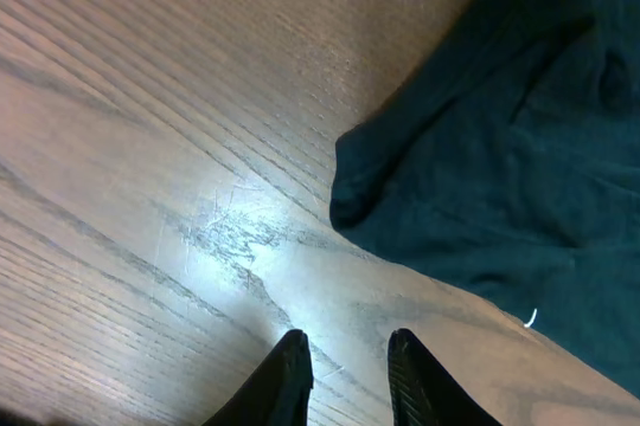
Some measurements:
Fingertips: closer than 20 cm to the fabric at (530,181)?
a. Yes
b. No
a
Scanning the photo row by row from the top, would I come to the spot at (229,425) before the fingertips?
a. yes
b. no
b
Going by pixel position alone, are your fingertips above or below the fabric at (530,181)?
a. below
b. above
a
